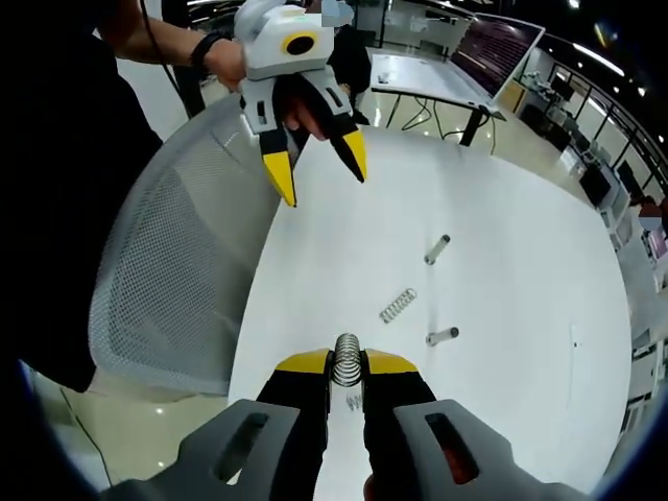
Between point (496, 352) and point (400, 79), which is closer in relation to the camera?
point (496, 352)

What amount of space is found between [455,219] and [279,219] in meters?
0.284

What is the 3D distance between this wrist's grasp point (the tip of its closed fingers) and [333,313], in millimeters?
132

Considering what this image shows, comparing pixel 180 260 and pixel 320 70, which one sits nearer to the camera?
pixel 320 70

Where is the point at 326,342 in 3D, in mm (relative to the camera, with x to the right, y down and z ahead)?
(-19, 101, 239)

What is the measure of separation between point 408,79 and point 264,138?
374mm

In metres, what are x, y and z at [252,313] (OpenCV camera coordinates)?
(-0.112, 0.072, 0.251)

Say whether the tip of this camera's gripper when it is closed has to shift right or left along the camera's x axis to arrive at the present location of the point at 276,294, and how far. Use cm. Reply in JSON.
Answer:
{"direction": "left", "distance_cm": 8.7}

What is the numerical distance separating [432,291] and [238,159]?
0.345 metres

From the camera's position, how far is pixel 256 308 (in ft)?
0.835

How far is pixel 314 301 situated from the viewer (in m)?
0.263

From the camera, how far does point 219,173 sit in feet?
0.889

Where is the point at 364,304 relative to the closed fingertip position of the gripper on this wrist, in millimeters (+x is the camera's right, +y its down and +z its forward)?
(23, -2, 137)

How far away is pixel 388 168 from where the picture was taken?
1.257 ft

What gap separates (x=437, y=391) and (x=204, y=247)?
34.2 centimetres

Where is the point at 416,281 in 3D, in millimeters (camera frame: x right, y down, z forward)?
(98, 34, 278)

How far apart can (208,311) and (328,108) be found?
0.262 m

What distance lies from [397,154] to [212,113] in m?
0.347

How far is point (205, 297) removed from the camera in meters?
0.232

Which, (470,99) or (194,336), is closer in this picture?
(194,336)

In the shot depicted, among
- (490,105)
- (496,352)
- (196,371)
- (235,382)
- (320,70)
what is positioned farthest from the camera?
(490,105)

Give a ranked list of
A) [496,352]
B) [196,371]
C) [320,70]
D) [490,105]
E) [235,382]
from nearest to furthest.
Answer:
[320,70]
[196,371]
[235,382]
[496,352]
[490,105]

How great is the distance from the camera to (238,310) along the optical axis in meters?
0.275

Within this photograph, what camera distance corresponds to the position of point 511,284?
278mm

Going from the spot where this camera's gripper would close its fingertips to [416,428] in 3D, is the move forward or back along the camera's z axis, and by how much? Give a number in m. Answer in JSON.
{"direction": "back", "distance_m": 0.081}

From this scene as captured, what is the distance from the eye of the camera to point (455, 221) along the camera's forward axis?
1.083 ft

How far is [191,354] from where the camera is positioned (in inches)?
7.18
